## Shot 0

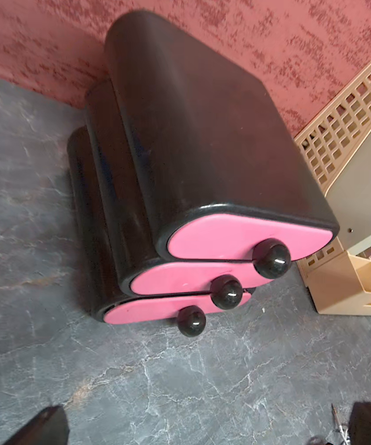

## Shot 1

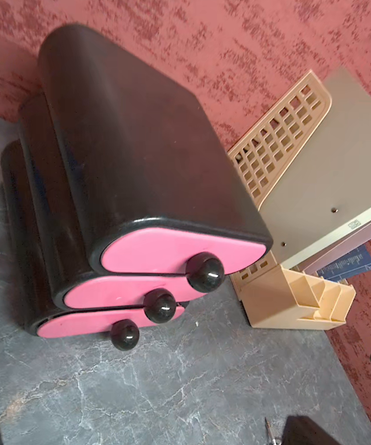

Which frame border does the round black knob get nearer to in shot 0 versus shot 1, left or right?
Right.

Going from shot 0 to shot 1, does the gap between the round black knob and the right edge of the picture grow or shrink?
Grow.

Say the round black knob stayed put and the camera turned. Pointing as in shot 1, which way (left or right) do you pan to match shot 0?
Left.

